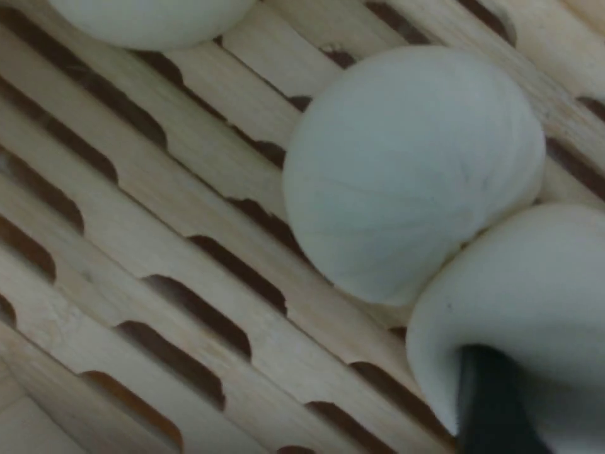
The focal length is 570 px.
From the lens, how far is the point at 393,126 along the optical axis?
0.361 feet

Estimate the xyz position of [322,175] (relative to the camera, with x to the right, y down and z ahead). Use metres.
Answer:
(0.004, -0.010, 0.113)

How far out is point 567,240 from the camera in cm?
10.2

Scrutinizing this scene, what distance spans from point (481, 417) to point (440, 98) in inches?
2.35

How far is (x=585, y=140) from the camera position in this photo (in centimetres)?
12.8

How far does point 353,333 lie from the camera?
5.24 inches

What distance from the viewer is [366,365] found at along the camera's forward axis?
0.445ft

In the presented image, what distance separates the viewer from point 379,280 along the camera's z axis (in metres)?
0.12

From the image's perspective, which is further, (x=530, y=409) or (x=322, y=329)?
(x=322, y=329)

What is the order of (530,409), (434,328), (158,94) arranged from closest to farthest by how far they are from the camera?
(530,409)
(434,328)
(158,94)

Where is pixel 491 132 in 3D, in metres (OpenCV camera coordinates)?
(0.037, -0.018, 0.110)

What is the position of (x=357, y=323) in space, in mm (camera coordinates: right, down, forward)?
(13, 22, 133)

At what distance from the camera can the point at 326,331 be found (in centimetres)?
13.3

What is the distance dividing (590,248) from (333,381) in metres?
0.07

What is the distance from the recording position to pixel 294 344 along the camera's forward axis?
13.4 centimetres

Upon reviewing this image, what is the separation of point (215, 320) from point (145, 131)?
0.05 metres

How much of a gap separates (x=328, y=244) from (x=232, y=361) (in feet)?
0.14

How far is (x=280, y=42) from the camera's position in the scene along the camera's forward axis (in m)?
0.13

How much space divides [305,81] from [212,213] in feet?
0.12

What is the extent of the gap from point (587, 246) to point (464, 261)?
0.02 m

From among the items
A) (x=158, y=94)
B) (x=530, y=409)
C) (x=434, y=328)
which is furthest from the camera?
(x=158, y=94)

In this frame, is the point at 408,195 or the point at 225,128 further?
the point at 225,128
